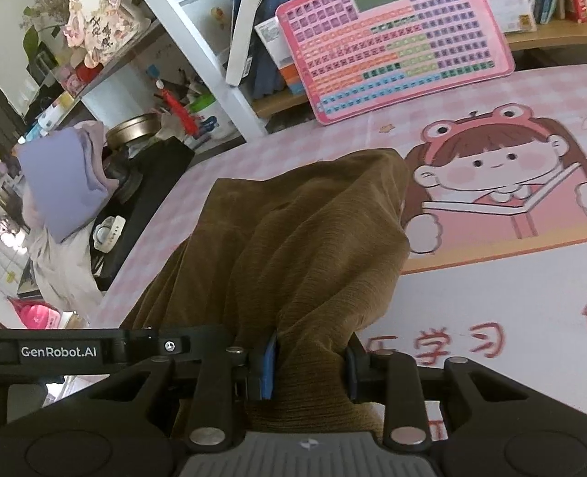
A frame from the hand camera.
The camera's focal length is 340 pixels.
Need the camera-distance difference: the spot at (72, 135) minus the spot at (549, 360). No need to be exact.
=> Around 42 centimeters
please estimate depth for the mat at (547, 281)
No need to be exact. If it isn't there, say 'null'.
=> Around 19 centimeters
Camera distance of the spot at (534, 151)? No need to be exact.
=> Around 27 centimeters
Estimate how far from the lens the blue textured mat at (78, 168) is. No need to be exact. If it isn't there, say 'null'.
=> null
